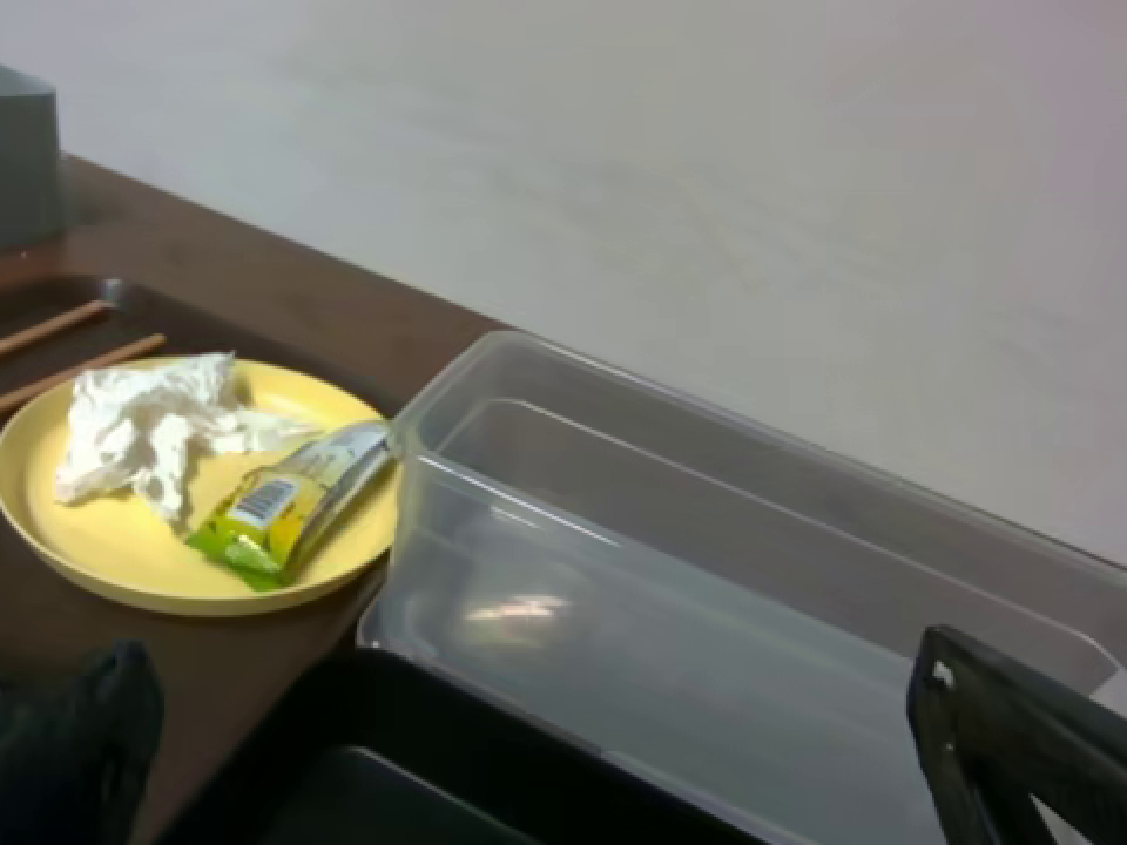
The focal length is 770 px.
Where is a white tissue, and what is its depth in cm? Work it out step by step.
Pixel: (158, 411)
Opposite edges: (65, 457), (307, 423)
Size in pixels = √((307 - 65)² + (457 - 423)²) = 244 px
Physical size ≈ 11.7 cm
Depth = focal length · physical size / size in pixels = 770 · 11.7 / 244 = 36.9 cm
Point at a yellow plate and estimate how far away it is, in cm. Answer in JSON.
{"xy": [106, 541], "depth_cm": 31.6}
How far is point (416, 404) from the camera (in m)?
0.28
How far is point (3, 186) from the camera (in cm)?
50.7
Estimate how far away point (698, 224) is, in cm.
56.5
